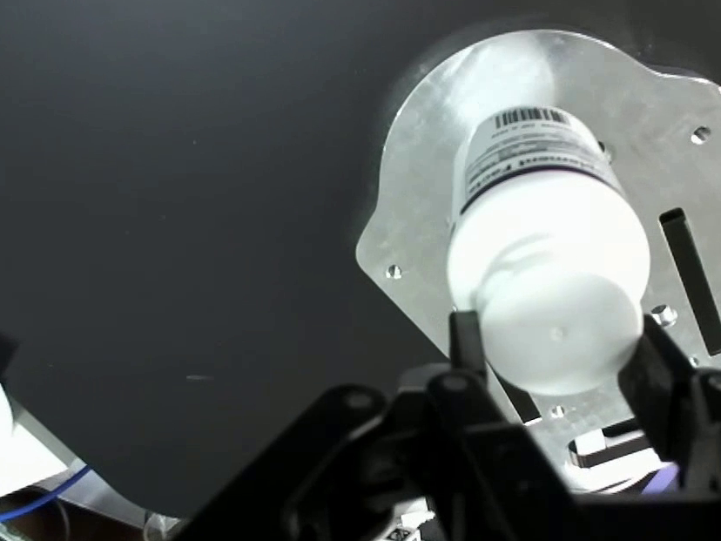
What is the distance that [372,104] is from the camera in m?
0.309

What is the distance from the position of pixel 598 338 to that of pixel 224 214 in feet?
0.781

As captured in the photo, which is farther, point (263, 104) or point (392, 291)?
point (392, 291)

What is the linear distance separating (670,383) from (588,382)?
28mm

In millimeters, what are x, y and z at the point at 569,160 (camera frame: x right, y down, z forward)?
(58, -31, 172)

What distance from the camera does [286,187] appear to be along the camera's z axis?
0.335 metres

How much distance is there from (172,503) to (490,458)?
0.428 metres

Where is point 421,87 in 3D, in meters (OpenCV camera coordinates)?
(0.027, -0.082, 0.286)

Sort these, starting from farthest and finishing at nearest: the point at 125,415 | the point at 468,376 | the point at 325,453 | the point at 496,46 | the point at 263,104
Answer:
1. the point at 125,415
2. the point at 263,104
3. the point at 496,46
4. the point at 468,376
5. the point at 325,453

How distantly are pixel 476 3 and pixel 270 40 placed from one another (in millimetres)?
96

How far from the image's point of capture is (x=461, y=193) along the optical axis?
0.639 feet

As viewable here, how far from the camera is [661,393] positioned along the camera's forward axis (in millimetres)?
132

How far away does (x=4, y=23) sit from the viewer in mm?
314

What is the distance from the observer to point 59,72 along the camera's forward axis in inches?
12.62

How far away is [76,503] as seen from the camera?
103.7cm

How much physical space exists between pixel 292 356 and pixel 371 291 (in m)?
0.069

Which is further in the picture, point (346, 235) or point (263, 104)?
point (346, 235)

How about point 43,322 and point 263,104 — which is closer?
point 263,104

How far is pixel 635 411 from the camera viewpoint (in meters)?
0.151

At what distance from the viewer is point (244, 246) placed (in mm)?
355

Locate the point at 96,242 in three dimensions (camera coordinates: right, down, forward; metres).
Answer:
(-0.140, -0.015, 0.364)

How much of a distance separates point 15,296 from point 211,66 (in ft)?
0.601

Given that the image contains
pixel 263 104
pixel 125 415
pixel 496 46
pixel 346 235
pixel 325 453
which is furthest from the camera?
pixel 125 415
